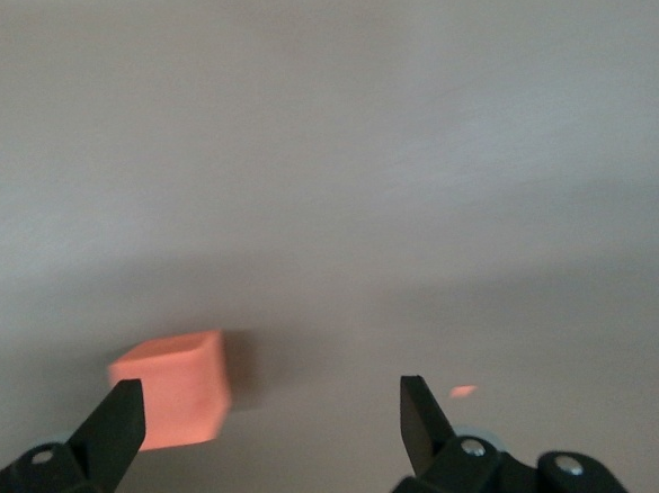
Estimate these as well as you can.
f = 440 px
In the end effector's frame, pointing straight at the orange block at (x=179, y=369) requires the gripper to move down.
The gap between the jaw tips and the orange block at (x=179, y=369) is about 16.1 centimeters.
